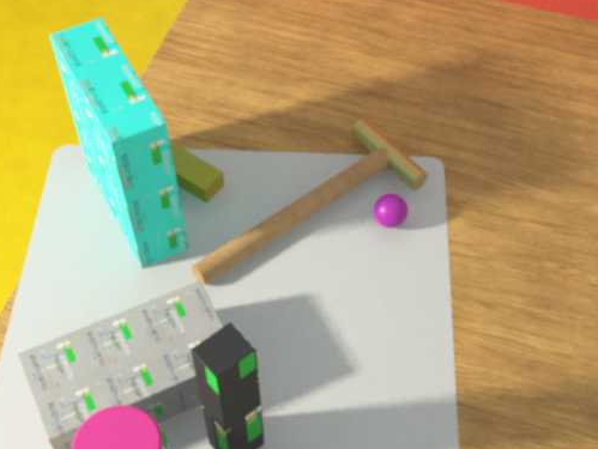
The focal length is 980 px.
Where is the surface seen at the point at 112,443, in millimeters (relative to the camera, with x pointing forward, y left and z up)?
(835, 158, -185)

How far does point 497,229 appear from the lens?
3.690 feet

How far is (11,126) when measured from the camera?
2.351 m

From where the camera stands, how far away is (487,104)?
1.242m

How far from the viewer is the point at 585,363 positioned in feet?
3.344

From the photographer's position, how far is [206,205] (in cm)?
114.9

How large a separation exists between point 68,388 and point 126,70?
31.6 cm

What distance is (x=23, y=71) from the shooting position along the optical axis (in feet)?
8.072

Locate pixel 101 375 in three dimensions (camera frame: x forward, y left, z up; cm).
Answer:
(95.0, 18.9, -14.5)

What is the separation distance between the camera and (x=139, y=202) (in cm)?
101.1

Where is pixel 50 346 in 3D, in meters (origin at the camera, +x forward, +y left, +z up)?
(0.969, 0.242, -0.119)

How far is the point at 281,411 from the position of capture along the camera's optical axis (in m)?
0.991

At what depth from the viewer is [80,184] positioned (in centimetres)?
116.9
